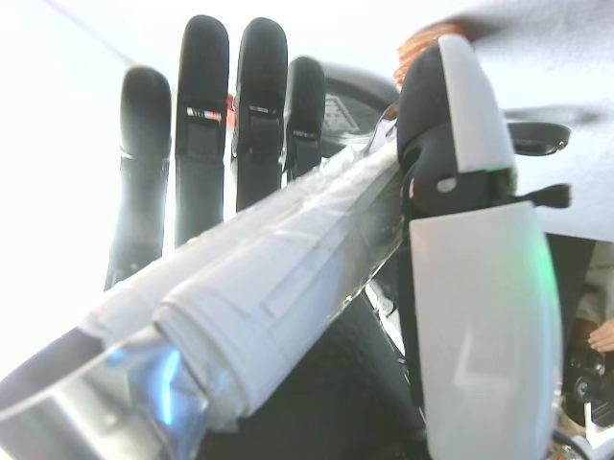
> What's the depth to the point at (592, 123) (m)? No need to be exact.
Along the camera's viewing axis, the point at (592, 123) is 0.22 m out.
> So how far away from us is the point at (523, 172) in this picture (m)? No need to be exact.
In this image, the depth of the point at (523, 172) is roughly 0.34 m.
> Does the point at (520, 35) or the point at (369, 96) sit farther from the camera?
When the point at (520, 35) and the point at (369, 96) are compared by camera distance, the farther is the point at (369, 96).
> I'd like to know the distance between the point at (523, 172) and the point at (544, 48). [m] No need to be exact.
As the crow flies, the point at (523, 172) to the point at (544, 48) is 0.20 m.
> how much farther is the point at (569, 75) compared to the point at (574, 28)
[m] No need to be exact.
The distance from the camera to the point at (569, 75) minus the distance to the point at (574, 28) comes out to 0.03 m.
